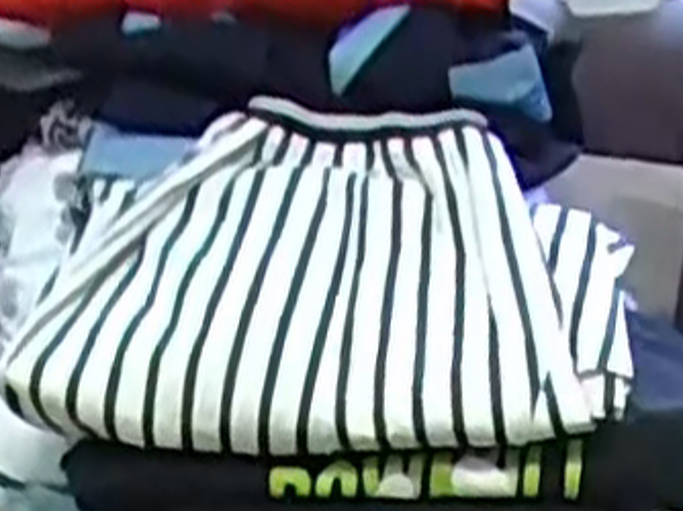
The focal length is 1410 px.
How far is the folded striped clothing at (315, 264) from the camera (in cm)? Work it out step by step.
Edges: (0, 363), (633, 363)
Actual size ≈ 33.6 cm
Size in pixels = 633 − 0 = 633 px
Depth = focal length × actual size / size in pixels = 1410 × 33.6 / 633 = 74.8 cm
